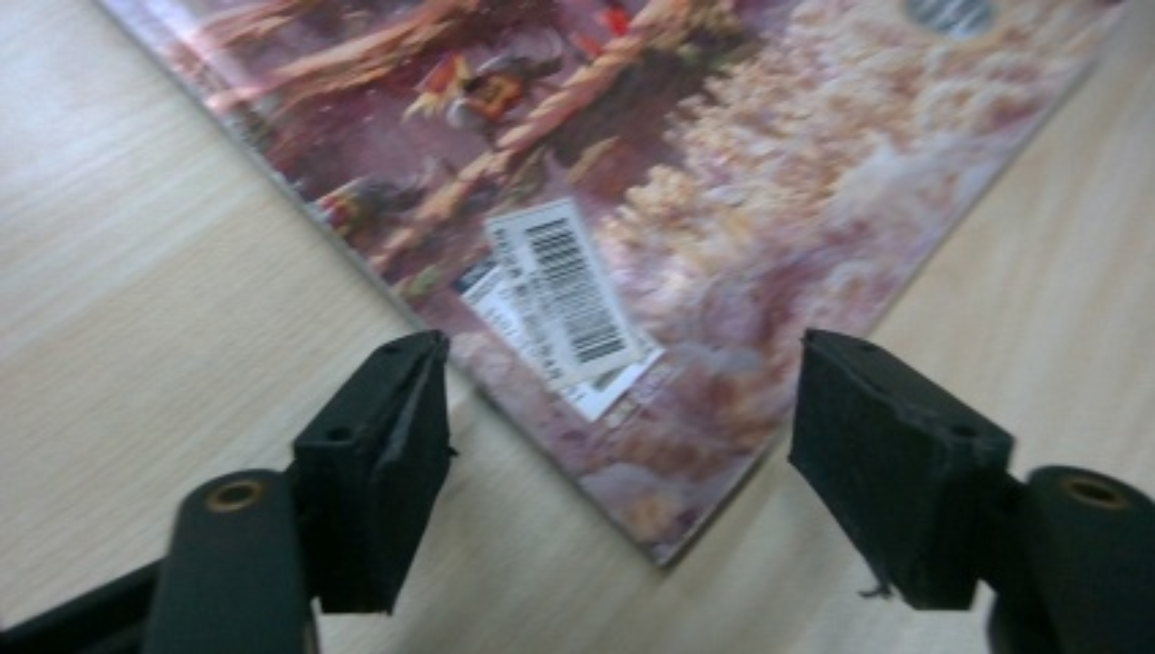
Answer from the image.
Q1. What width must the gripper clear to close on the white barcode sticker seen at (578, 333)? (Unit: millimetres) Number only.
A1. 18

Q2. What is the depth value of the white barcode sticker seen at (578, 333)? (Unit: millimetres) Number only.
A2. 113

